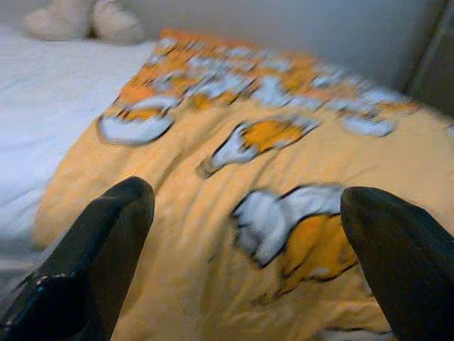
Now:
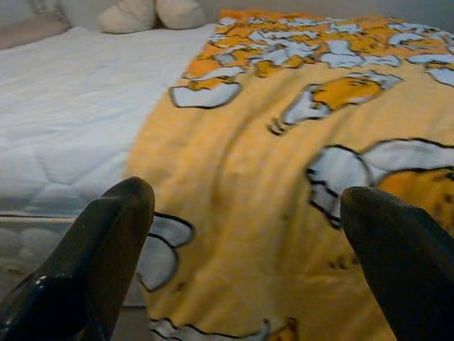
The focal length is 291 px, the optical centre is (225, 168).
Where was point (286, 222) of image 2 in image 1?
[211, 264]
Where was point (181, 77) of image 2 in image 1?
[113, 103]
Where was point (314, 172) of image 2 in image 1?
[239, 216]
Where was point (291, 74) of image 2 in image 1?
[223, 111]
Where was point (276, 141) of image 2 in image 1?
[204, 183]
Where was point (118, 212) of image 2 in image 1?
on the gripper
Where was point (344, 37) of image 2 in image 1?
[275, 74]
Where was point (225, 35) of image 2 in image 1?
[163, 58]
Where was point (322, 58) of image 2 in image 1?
[254, 95]
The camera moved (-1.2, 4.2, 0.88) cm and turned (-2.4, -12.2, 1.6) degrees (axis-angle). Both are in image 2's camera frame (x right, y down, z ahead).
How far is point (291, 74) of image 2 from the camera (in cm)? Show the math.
In image 1: (223, 111)
Lens distortion: small
Corrected for the turn = (223, 111) rotated by (2.4, 12.2, -1.6) degrees = (284, 96)
Shift in y = 96 − 74 = 22 px
Pixels from centre = 96 − 168 = -72 px
Depth = (focal length × move down − pixels from centre × move ahead) ÷ shift = (291 × 4.2 − (-72) × 0.88) ÷ 22 = (1222.2 − (-63.36)) ÷ 22 = 1285.56 ÷ 22 = 58.4 cm
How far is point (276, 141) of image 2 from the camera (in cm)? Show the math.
In image 1: (204, 183)
Lens distortion: small
Corrected for the turn = (204, 183) rotated by (2.4, 12.2, -1.6) degrees = (267, 171)
Shift in y = 171 − 141 = 30 px
Pixels from centre = 171 − 168 = 3 px
Depth = (focal length × move down − pixels from centre × move ahead) ÷ shift = (291 × 4.2 − 3 × 0.88) ÷ 30 = (1222.2 − 2.64) ÷ 30 = 1219.56 ÷ 30 = 40.7 cm
